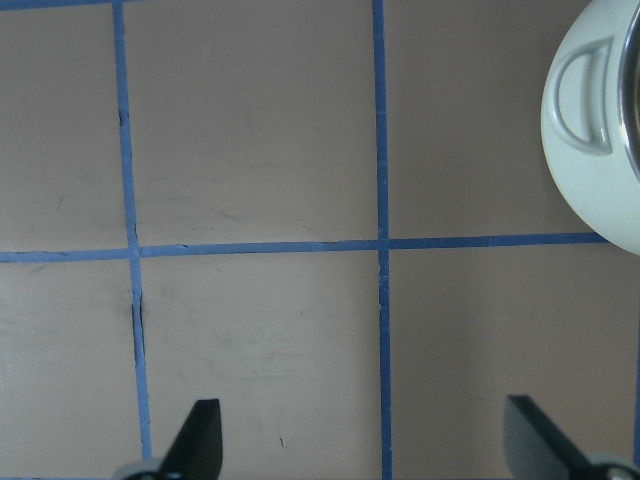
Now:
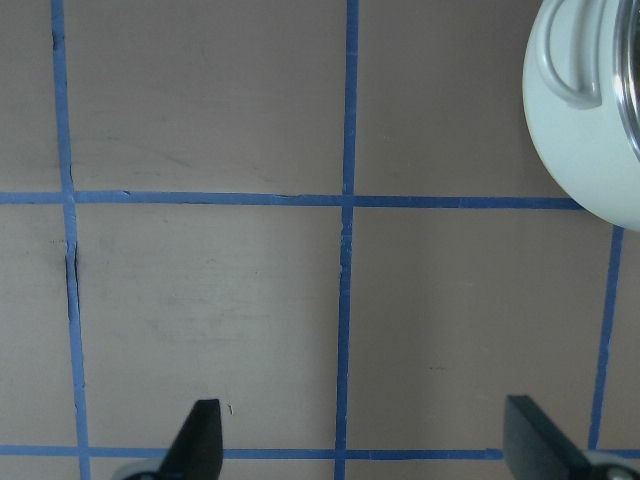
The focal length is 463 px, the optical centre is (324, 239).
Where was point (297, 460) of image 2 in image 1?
out of view
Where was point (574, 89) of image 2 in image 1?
[585, 140]
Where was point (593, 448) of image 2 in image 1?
hidden
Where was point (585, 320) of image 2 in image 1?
[620, 348]
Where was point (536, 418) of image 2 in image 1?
on the gripper
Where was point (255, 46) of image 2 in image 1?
[294, 111]
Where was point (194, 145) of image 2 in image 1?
[243, 201]
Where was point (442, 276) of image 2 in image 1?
[476, 311]
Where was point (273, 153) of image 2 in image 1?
[313, 204]
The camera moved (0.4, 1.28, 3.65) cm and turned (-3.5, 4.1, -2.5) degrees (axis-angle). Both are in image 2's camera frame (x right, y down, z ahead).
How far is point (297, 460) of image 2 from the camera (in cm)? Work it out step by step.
Match in image 1: out of view, so can't triangulate
Depth ≈ 43.8 cm
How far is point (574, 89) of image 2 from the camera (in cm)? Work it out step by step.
Match in image 1: (585, 140)
Lens distortion: small
With the camera's turn undone = (585, 140) rotated by (3.5, -4.1, 2.5) degrees = (551, 125)
Shift in y = 125 - 89 = 36 px
Pixels from centre = 125 - 239 = -114 px
Depth = (focal length * move down - pixels from centre * move ahead) / shift = (463 * 1.28 - (-114) * 3.65) / 36 = (592.64 - (-416.1)) / 36 = 1008.74 / 36 = 28.0 cm
